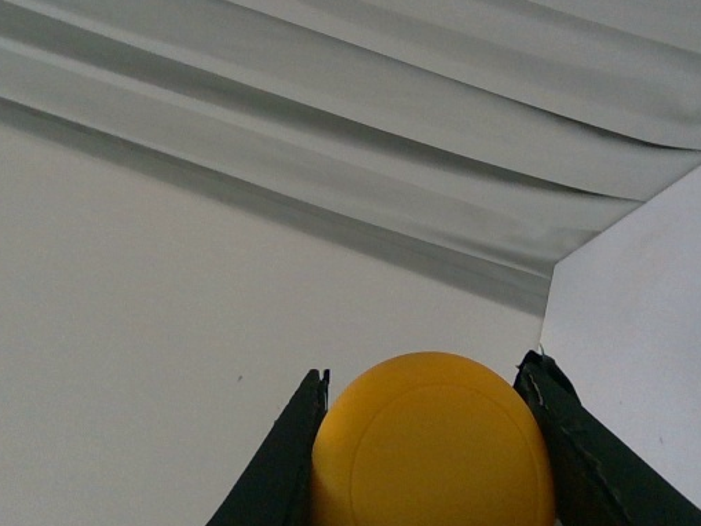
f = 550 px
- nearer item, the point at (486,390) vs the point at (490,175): the point at (486,390)
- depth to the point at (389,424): 3.1 inches
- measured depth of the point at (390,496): 2.9 inches
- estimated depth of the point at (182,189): 35.0 inches
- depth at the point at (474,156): 25.1 inches
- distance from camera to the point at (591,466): 2.9 inches
